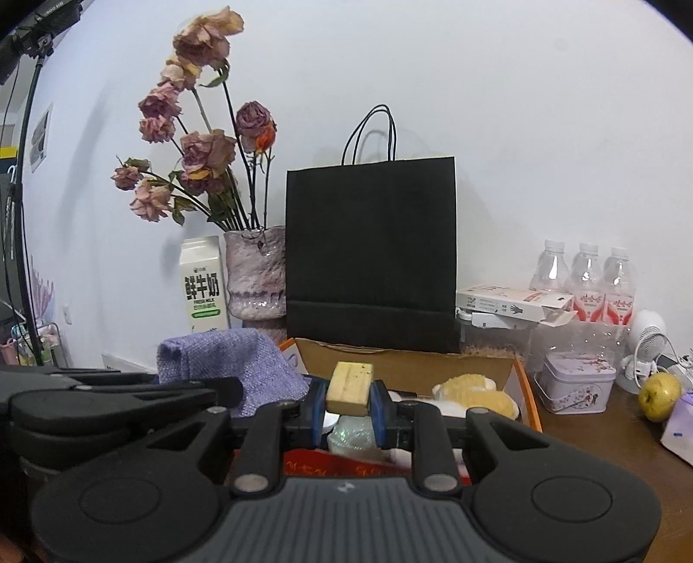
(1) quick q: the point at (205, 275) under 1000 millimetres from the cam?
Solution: yes
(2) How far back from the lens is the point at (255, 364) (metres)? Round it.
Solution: 0.20 metres
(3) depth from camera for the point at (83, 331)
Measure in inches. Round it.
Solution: 41 inches
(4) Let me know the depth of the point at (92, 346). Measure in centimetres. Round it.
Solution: 104 centimetres
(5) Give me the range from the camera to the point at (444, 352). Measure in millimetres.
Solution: 419 millimetres
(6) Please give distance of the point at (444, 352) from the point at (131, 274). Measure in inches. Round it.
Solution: 35 inches
